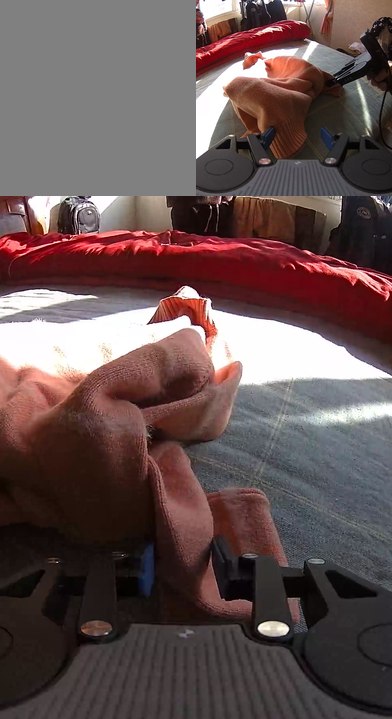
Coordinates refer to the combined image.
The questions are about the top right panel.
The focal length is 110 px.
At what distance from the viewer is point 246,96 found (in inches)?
6.88

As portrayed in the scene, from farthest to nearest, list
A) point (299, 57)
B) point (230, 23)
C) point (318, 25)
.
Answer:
point (318, 25) > point (230, 23) > point (299, 57)

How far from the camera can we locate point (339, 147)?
7.3 centimetres

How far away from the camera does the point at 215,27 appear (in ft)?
3.67

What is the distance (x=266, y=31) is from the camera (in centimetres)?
75.8

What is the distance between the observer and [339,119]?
0.28 meters

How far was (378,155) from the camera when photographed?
0.05 m

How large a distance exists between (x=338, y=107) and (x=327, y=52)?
1.661ft

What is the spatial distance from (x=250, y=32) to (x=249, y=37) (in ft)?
0.41

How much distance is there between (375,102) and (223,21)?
198.0 centimetres

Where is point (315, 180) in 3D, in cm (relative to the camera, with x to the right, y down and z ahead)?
(1.0, 4.0, 4.4)

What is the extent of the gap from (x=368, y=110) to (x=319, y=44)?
0.74m

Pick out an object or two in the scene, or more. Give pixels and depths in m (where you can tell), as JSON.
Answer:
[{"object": "grey-green bed", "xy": [336, 114], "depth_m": 0.291}, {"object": "orange knit sweater", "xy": [275, 90]}]

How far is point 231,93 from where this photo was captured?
0.601 ft

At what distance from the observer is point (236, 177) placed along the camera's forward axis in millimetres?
41

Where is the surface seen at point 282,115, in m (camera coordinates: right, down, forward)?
(-0.019, 0.028, 0.173)

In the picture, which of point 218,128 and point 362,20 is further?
point 362,20

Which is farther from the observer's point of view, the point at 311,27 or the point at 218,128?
the point at 311,27
